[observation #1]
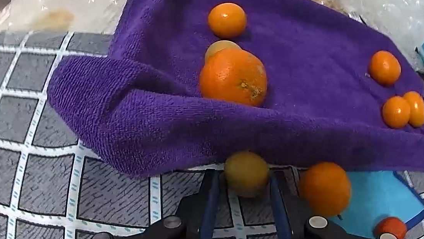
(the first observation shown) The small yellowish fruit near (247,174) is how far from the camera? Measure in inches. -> Approx. 4.5 inches.
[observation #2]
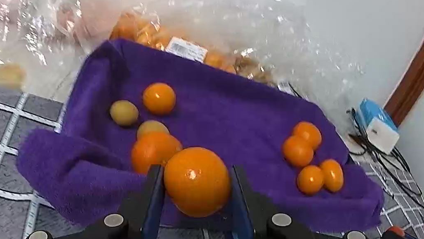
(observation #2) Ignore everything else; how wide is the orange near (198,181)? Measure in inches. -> Approx. 1.1 inches.
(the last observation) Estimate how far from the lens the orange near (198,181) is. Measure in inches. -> Approx. 4.1 inches.
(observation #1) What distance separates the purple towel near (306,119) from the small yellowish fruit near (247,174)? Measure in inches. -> Approx. 1.6 inches.
